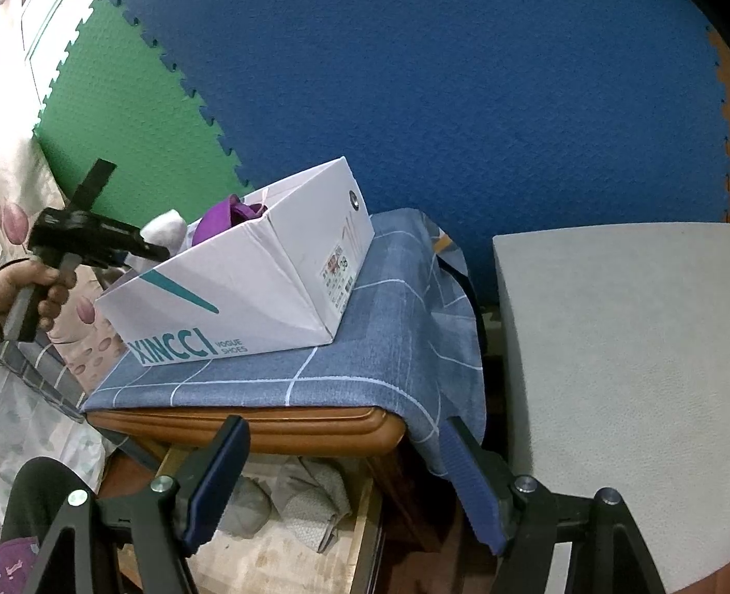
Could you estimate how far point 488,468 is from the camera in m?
0.08

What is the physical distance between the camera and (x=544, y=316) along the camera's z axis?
0.819ft

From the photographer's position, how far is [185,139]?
520 millimetres

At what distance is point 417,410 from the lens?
0.21 metres

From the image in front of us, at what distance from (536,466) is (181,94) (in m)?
0.73

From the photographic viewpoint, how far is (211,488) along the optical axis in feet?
0.23

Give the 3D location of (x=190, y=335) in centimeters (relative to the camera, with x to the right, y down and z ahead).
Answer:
(-17.8, 3.6, 29.0)

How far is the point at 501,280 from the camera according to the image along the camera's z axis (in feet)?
1.15

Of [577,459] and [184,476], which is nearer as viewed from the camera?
[184,476]

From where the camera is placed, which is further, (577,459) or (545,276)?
(545,276)

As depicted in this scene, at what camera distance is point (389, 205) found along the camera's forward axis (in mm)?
537

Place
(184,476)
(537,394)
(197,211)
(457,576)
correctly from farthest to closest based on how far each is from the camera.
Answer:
(197,211)
(457,576)
(537,394)
(184,476)

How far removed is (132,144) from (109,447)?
1123 mm

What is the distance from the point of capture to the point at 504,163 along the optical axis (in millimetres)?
440

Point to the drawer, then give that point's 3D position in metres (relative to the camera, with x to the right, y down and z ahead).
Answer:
[292,560], at (-0.090, 0.340, 0.303)

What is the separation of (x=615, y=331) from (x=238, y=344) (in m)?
0.34

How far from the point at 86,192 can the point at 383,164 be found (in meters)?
0.43

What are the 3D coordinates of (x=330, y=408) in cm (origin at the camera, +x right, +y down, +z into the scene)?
(-2.3, 7.4, 20.2)
